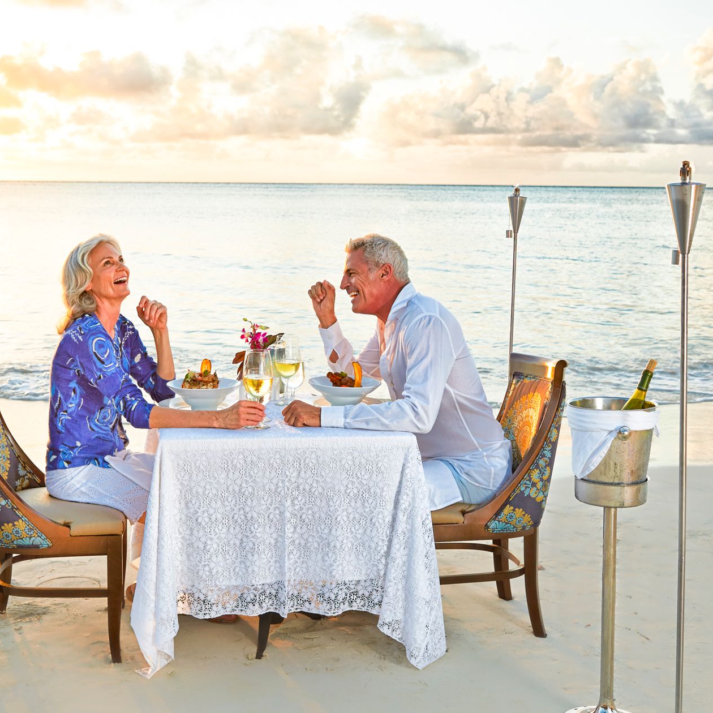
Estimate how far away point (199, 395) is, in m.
3.139
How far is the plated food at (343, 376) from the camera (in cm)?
320.7
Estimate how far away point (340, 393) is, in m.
3.184
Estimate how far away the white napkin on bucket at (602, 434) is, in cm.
245.3
